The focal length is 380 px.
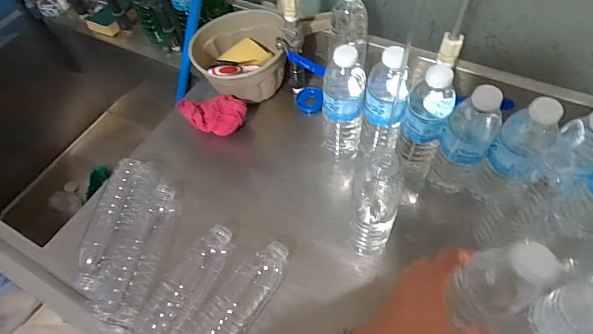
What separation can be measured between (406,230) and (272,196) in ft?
0.835

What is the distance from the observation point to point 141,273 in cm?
56.6

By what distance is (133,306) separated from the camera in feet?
1.761

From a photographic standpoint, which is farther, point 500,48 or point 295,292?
point 500,48

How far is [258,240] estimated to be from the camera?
67.8cm

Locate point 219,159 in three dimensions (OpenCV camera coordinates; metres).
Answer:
(-0.147, -0.014, 0.723)

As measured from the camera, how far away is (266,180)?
2.304 feet

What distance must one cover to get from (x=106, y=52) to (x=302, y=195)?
898 millimetres

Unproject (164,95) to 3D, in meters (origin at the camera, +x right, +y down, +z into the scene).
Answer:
(-0.473, -0.257, 1.344)

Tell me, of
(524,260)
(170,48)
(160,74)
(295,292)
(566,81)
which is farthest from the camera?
(160,74)

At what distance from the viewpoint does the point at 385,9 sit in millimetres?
709

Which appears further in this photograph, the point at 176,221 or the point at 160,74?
the point at 160,74

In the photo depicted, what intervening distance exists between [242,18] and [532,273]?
0.657m

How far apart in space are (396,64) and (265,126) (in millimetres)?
315

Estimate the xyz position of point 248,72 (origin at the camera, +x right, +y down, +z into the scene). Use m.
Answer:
(-0.085, -0.166, 0.662)

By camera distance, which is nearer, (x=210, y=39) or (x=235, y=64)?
(x=235, y=64)

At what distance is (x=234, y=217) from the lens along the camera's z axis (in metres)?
0.640

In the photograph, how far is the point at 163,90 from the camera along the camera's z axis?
1332mm

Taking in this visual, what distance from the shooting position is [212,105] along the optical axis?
674 millimetres

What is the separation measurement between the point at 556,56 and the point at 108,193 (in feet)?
2.451

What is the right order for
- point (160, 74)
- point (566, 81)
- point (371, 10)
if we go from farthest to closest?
point (160, 74) → point (371, 10) → point (566, 81)

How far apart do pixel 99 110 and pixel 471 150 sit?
1.316 m

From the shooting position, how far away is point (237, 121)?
66.7 centimetres
